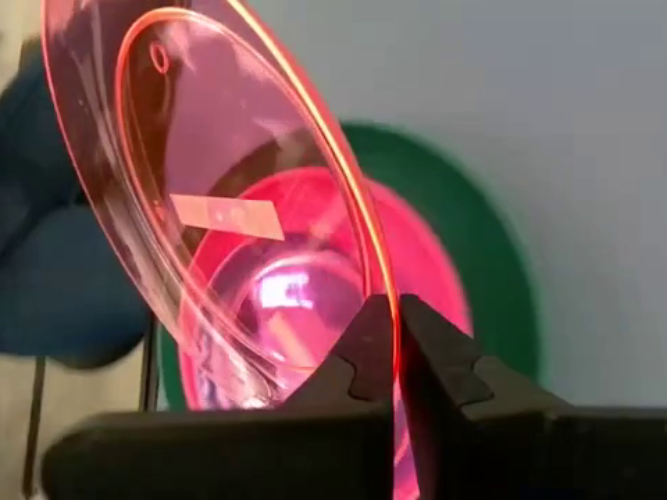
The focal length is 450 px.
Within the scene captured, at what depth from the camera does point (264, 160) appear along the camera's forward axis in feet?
0.459

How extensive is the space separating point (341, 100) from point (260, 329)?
0.689 feet

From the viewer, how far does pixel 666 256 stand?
0.208 metres

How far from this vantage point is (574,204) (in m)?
0.232

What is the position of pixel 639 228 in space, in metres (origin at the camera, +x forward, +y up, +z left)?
(0.215, 0.011, -0.150)

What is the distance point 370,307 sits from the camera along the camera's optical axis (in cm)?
9.7

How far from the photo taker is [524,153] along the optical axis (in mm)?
250

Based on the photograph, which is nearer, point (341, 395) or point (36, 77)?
point (341, 395)

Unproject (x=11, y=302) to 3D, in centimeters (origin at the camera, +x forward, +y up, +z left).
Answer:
(64.3, -7.3, 44.9)

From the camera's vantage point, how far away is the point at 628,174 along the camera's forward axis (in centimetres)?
22.1

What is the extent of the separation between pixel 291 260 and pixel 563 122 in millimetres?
181

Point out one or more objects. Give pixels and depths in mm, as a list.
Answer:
- translucent pink plate (227, 238): 160 mm

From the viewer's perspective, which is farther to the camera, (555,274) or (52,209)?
(52,209)

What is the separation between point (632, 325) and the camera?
0.211 metres

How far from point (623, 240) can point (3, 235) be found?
0.744 meters

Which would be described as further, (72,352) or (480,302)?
(72,352)

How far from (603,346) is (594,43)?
160 millimetres

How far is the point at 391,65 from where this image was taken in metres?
0.303
